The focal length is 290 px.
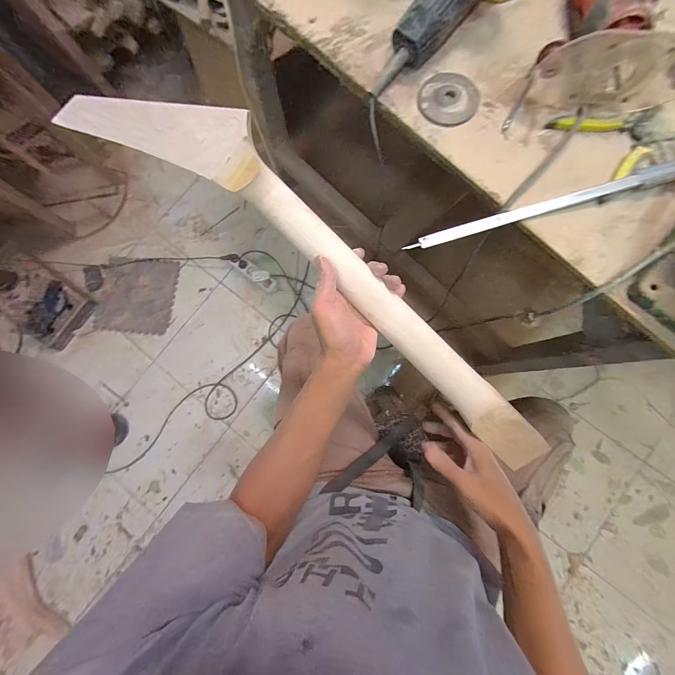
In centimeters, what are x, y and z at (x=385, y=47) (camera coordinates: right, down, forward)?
(7.4, -45.3, 45.3)

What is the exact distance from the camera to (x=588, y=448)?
38.21 inches

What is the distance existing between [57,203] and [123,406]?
0.83 metres

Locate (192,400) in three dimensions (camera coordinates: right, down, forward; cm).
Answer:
(-54.2, 23.3, 108.1)

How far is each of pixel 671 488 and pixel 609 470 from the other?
0.18 m

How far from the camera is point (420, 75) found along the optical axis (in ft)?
1.48

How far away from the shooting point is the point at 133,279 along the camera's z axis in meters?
1.15

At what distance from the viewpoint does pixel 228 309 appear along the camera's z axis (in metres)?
1.14

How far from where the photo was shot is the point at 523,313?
49.5 centimetres

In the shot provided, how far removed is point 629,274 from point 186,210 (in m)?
1.36

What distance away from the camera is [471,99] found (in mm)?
425

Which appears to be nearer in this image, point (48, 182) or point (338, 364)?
point (338, 364)

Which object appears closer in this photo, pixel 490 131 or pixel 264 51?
pixel 490 131

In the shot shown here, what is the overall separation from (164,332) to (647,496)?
176.6 cm

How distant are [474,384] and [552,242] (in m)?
0.22

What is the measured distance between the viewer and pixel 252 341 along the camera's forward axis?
3.662ft

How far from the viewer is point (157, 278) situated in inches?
45.58

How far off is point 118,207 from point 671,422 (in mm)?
2210

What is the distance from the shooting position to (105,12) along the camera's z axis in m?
1.06

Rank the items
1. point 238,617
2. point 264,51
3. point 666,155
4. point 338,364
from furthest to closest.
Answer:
point 264,51 → point 666,155 → point 338,364 → point 238,617

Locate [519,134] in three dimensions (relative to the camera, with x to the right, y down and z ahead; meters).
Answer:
(0.263, -0.293, 0.418)

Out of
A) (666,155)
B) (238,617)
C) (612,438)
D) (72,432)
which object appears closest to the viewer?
(238,617)

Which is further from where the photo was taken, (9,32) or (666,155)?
(9,32)
